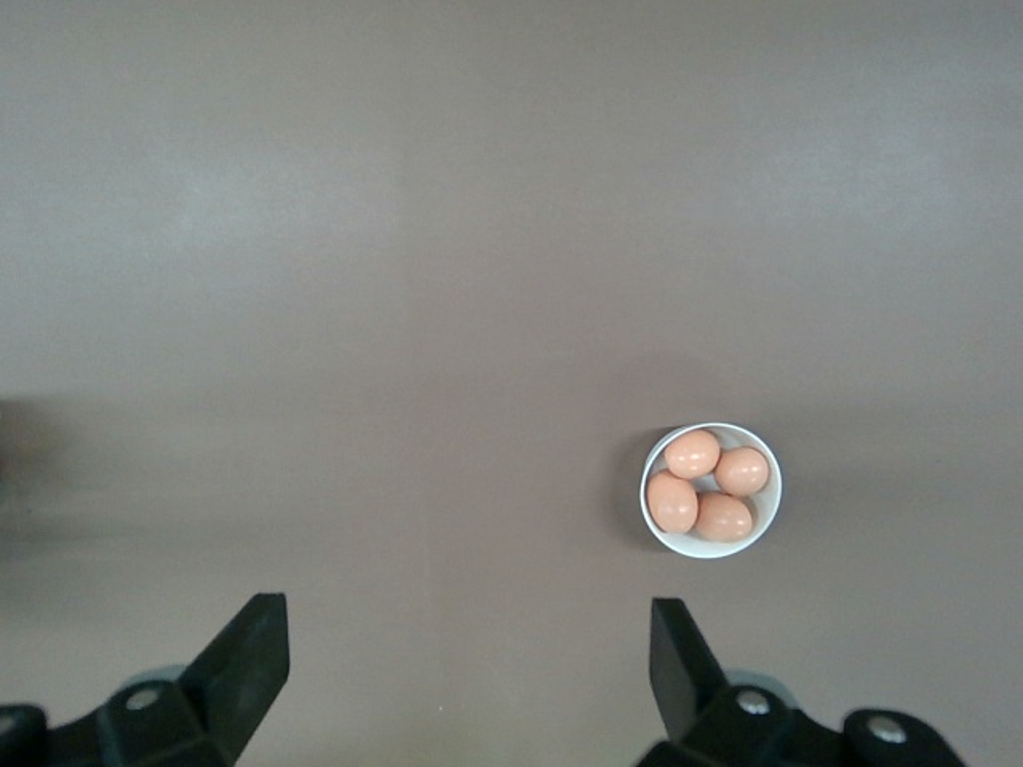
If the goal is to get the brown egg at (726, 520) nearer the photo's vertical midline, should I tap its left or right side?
Right.
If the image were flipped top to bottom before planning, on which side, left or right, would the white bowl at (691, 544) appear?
Right.
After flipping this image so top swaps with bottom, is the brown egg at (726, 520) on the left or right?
Right.
